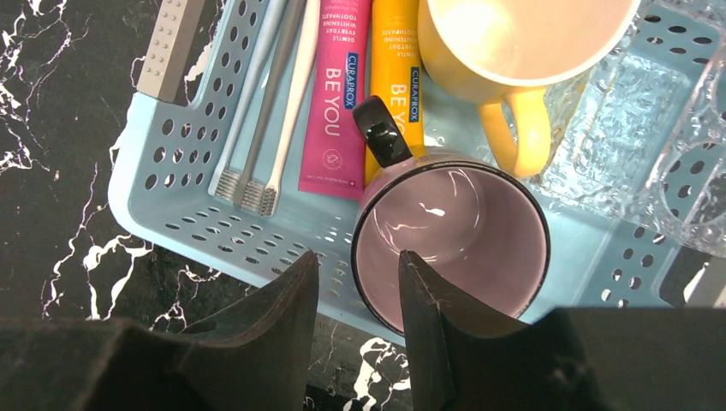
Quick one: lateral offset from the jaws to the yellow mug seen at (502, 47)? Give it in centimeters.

Right by 9 cm

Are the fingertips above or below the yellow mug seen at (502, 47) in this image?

Below

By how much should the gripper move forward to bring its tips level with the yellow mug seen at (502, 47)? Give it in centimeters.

14 cm

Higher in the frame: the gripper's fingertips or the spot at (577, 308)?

The gripper's fingertips

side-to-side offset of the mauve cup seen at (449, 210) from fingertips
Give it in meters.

Right by 0.06 m

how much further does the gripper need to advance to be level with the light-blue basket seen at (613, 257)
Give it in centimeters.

5 cm

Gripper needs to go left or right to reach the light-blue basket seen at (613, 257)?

Right

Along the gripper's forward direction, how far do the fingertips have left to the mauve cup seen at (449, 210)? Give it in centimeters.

7 cm

